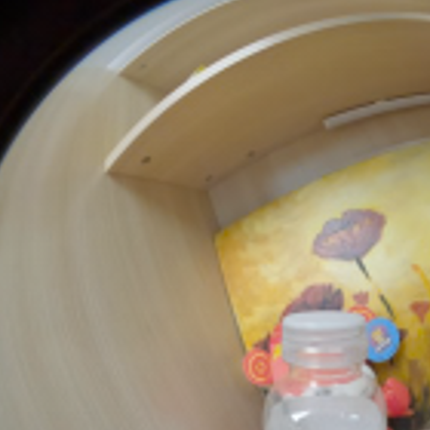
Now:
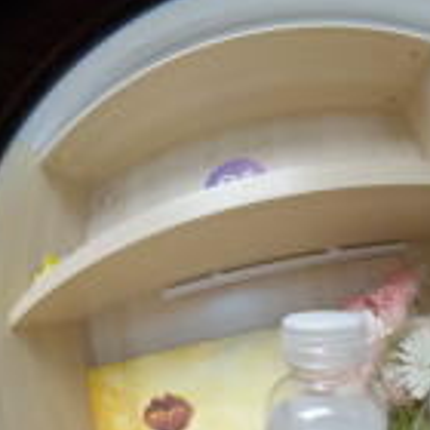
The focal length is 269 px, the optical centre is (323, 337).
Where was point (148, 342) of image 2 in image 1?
[302, 180]
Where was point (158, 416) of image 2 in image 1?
[336, 239]
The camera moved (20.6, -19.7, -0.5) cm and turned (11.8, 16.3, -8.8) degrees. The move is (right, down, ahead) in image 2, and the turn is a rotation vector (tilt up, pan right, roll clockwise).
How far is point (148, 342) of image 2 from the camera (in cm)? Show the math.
Same point in image 1: (302, 180)
Lens distortion: too large to triangulate
Depth: about 42.0 cm
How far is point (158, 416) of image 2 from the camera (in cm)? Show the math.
Same point in image 1: (336, 239)
Lens distortion: too large to triangulate
Depth: about 37.5 cm
